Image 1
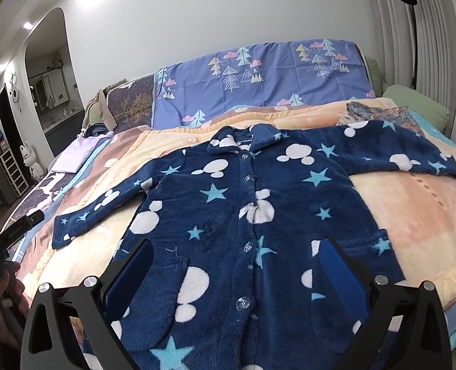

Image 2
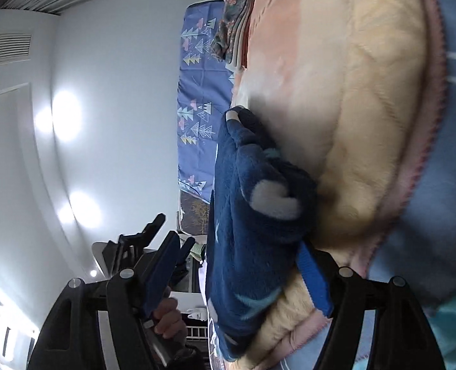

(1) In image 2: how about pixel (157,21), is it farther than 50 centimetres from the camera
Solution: yes
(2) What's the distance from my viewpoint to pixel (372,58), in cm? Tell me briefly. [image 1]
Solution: Relative to the camera, pixel (372,58) sits at a depth of 93.4 centimetres.
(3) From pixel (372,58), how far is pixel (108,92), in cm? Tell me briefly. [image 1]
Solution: The estimated distance from pixel (108,92) to pixel (372,58) is 208.6 centimetres.
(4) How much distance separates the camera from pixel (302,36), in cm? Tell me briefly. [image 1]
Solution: The distance between the lens and pixel (302,36) is 103.1 centimetres.
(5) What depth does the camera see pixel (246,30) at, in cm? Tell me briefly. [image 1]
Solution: The estimated depth of pixel (246,30) from the camera is 106.3 centimetres.
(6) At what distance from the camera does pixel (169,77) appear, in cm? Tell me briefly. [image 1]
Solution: Pixel (169,77) sits 120.8 centimetres from the camera.
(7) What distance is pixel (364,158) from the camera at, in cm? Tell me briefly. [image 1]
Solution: Measured from the camera, pixel (364,158) is 33.8 centimetres away.
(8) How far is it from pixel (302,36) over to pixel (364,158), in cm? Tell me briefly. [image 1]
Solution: The distance of pixel (302,36) from pixel (364,158) is about 122.7 centimetres.
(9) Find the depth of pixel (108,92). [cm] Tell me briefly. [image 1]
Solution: Pixel (108,92) is at a depth of 129.0 centimetres.
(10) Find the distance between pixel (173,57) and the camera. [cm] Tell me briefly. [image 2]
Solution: From where the picture was taken, pixel (173,57) is about 121.6 centimetres away.
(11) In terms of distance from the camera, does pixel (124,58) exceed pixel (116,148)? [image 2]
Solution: no
